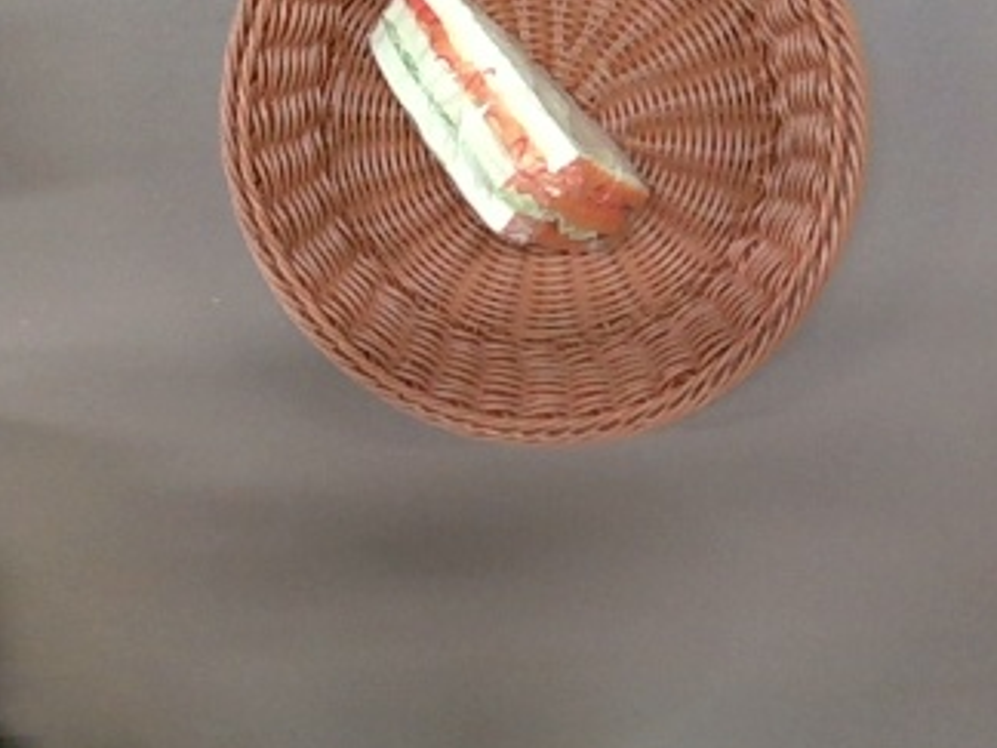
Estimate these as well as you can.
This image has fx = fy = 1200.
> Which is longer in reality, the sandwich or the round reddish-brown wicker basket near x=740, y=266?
the round reddish-brown wicker basket
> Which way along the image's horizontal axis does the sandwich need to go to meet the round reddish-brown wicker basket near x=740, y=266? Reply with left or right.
right
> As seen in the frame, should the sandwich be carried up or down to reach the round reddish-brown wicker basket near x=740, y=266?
down
